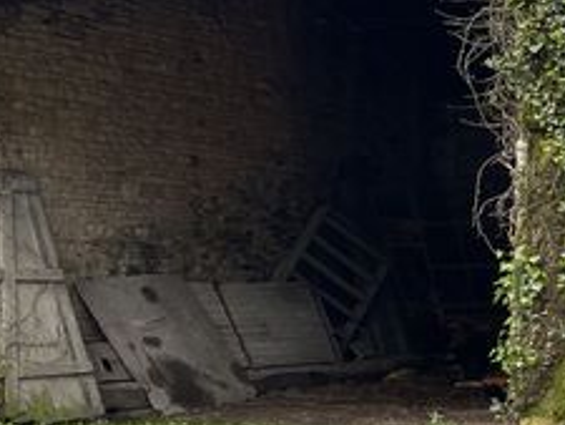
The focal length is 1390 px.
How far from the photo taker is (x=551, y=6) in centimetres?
782

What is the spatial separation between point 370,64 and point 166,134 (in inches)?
141

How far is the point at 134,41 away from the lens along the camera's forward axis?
1406cm

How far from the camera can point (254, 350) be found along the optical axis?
1428cm

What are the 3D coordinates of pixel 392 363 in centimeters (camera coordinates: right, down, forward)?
(126, 171, 1577)

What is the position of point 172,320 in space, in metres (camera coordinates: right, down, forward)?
(-1.07, 1.06, 13.72)

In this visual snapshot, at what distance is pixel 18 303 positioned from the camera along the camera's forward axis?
12188mm

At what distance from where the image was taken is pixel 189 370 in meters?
13.4

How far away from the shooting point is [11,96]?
505 inches

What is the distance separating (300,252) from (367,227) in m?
1.20

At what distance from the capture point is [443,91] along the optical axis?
17493 millimetres

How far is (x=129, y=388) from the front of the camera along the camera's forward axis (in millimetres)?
12910

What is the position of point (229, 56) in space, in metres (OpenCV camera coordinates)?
(-0.56, -1.68, 15.18)

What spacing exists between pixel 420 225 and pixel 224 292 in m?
3.24

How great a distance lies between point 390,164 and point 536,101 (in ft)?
30.3

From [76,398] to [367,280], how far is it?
4.80 m

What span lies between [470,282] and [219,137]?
3789 millimetres

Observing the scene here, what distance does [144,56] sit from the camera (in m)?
14.1
